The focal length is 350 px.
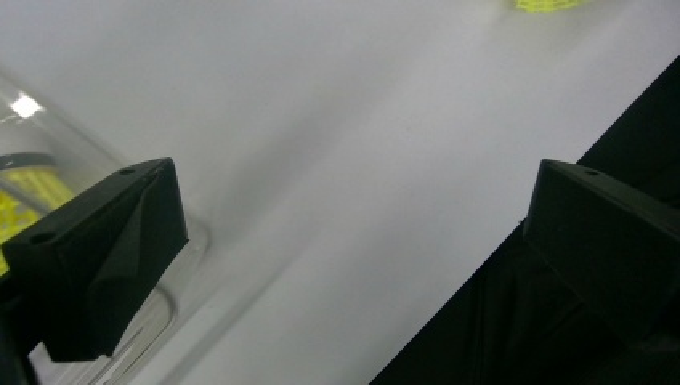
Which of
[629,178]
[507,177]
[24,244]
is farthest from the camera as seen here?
[629,178]

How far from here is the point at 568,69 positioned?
211 mm

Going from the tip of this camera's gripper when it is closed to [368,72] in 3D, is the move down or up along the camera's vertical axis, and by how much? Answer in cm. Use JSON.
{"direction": "up", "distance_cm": 6.0}

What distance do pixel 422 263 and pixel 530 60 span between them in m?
0.138

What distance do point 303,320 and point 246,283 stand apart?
0.042m

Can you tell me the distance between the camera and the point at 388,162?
0.653 ft

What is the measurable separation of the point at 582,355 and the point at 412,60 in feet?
0.993

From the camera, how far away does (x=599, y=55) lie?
214 mm

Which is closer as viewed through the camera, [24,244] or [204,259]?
[24,244]

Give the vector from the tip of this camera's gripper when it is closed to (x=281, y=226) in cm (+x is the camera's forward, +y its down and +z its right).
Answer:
(8.5, 2.3, -3.7)

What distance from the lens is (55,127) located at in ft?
0.528

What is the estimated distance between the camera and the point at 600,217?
71 millimetres

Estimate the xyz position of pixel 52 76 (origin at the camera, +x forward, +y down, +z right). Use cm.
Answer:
(15.6, -5.3, -13.0)

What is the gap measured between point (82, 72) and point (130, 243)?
0.135m

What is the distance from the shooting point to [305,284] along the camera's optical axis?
0.203 meters

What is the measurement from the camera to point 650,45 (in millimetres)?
220

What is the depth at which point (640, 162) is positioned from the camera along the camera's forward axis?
298mm

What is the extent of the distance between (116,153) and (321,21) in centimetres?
12.1

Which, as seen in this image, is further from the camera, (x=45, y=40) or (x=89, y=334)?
(x=45, y=40)

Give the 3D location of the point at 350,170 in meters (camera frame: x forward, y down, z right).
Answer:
(0.195, -0.012, 0.006)

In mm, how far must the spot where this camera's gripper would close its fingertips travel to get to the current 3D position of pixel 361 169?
89

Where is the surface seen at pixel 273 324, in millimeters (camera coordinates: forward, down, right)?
(204, 77, -39)

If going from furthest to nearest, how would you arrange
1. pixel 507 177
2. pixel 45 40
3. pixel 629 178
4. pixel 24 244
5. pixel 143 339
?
pixel 629 178 → pixel 507 177 → pixel 143 339 → pixel 45 40 → pixel 24 244

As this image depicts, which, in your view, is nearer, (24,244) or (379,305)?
(24,244)

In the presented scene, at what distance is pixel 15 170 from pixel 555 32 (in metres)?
0.279

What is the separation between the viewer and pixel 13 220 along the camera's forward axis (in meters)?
0.135

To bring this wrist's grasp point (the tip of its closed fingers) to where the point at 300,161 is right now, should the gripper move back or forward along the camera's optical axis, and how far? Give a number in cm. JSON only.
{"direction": "forward", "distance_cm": 8.1}
